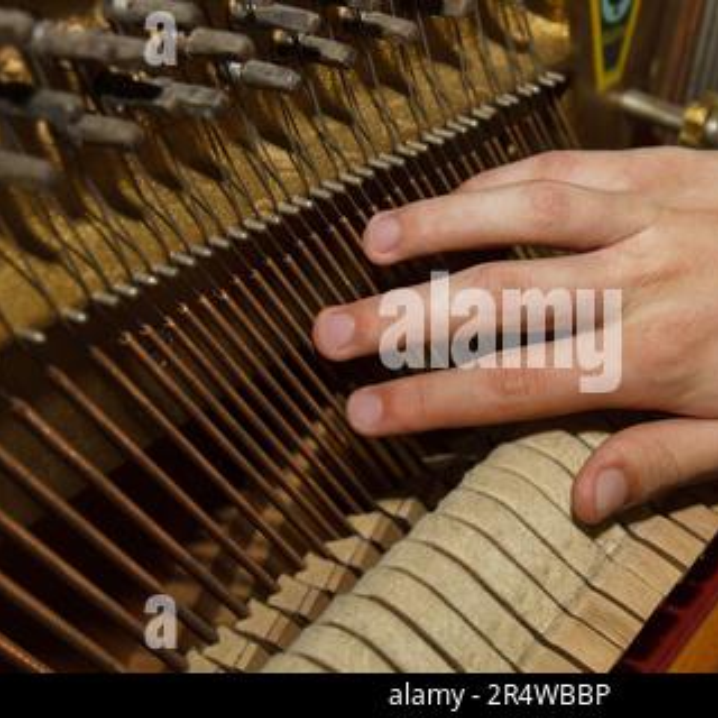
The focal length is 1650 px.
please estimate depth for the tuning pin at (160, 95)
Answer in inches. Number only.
20.4
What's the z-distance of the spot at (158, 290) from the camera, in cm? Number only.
54.9
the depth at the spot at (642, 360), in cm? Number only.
58.4
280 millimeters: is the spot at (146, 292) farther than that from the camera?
yes
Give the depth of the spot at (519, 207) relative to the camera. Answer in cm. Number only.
58.3
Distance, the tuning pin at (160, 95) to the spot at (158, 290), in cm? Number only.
6.8
